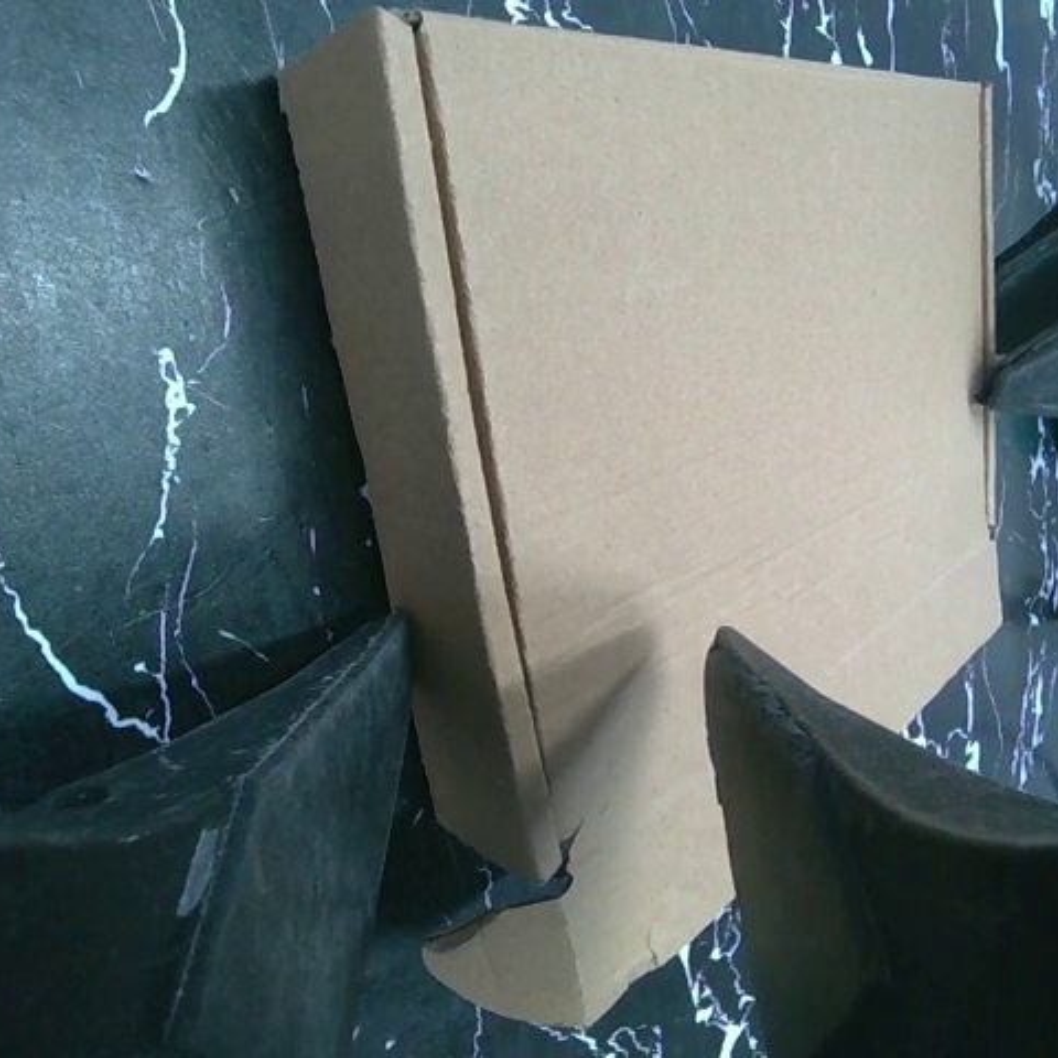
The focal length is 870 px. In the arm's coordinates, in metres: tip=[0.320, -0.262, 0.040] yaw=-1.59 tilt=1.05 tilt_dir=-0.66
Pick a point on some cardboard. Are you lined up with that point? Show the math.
Cardboard: pixel (660, 303)
Where the gripper would land if lowered vertically: (553, 644)
Offset right in the image ≈ 0.014 m
Offset up in the image ≈ 0.057 m
Image right, in the arm's axes = (cos(yaw), sin(yaw)) = (cos(-1.59), sin(-1.59)) = (-0.019, -1.000)
Image up, in the arm's axes = (-sin(yaw), cos(yaw)) = (1.000, -0.019)
Move = offset right · image right + offset up · image up = 0.014 · (-0.019, -1.000) + 0.057 · (1.000, -0.019) = (0.057, -0.015) m
Goal = tip + move = (0.320, -0.262) + (0.057, -0.015) = (0.377, -0.277) m
Length of the move = √(0.057² + (-0.015)²) = 0.059 m
Lined up (within 0.02 m)? 0.059 ≥ 0.02, so no
